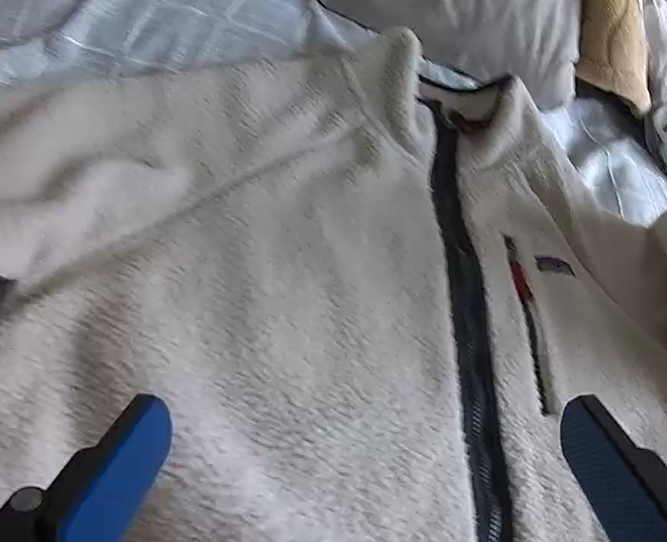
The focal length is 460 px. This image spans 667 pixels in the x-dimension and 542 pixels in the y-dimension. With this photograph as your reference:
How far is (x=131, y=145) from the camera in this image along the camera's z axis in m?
0.284

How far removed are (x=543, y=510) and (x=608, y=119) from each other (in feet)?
1.894

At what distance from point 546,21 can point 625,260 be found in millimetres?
274

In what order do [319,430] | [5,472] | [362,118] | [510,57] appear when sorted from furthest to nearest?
[510,57], [362,118], [319,430], [5,472]

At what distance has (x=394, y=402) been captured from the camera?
0.242 m

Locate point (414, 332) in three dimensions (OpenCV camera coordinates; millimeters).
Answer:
(48, 37, 272)

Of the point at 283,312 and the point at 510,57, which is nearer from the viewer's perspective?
the point at 283,312

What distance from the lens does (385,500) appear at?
0.205 metres

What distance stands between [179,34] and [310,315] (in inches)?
11.17

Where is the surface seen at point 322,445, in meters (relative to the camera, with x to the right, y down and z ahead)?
(-0.006, 0.084, 0.212)

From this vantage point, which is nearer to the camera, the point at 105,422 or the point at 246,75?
the point at 105,422

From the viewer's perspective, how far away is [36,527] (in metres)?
0.059

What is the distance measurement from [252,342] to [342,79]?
0.802ft

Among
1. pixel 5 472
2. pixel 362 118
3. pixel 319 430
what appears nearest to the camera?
pixel 5 472

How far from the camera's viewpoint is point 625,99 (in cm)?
47.6

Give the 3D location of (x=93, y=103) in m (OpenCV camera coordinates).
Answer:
(-0.179, -0.123, 0.294)

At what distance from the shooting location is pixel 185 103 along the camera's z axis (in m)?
0.324

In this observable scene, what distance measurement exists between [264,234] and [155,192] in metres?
0.073

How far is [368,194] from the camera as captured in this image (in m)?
0.328

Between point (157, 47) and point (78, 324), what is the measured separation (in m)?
0.261

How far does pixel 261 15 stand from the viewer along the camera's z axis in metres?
0.394

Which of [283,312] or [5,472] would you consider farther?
[283,312]

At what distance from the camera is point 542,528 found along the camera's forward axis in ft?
0.716
